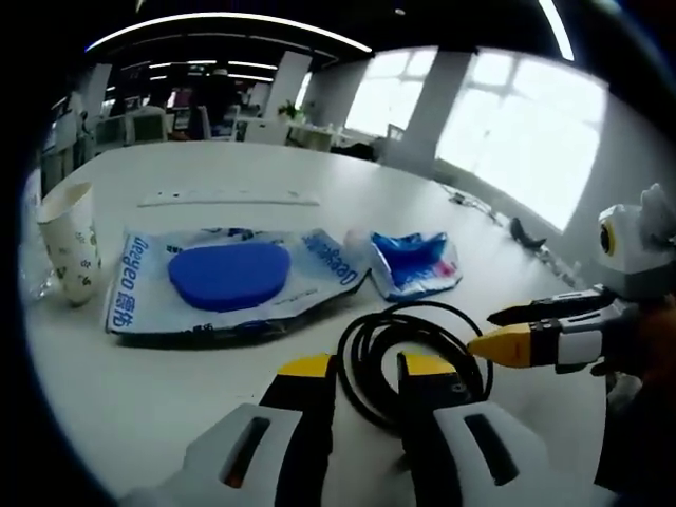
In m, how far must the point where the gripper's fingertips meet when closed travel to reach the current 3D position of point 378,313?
0.061

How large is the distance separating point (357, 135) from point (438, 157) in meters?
1.722

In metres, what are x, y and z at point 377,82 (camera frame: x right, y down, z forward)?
(0.288, -3.102, 3.046)

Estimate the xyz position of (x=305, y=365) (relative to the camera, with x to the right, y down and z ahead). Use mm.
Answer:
(-26, 50, 96)

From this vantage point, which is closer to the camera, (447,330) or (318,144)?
(447,330)

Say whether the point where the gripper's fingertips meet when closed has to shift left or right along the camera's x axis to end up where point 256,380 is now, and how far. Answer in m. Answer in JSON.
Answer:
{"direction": "left", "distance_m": 0.059}

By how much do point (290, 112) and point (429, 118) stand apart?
192.5 centimetres

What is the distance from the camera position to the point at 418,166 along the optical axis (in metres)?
1.346

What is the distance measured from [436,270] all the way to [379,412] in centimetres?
19.9

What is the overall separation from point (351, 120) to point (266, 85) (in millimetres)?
2604

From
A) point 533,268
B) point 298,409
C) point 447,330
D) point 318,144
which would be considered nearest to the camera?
point 298,409

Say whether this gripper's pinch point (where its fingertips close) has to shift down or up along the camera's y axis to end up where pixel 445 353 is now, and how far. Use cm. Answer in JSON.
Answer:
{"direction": "down", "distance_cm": 2.8}

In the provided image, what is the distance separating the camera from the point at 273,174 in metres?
0.414

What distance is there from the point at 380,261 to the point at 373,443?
0.489 ft

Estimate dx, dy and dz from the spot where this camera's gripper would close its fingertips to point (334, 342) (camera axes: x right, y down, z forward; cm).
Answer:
(-1.6, 0.8, 2.6)

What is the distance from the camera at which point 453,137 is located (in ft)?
7.116

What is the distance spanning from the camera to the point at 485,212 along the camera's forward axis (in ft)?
3.216

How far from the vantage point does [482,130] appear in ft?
6.139

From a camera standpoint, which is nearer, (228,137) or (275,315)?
(275,315)

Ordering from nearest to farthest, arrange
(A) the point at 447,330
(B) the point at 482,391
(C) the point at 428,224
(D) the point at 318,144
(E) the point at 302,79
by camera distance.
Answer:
(B) the point at 482,391, (A) the point at 447,330, (C) the point at 428,224, (D) the point at 318,144, (E) the point at 302,79

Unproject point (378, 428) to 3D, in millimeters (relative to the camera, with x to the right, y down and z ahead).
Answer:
(10, 99, 105)

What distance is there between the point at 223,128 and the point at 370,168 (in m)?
2.020

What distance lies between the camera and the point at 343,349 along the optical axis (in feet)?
0.477

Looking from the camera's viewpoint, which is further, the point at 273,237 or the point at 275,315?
the point at 273,237

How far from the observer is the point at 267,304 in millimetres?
147

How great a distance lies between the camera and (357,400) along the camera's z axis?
11.6cm

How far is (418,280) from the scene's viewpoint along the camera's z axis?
24.1 cm
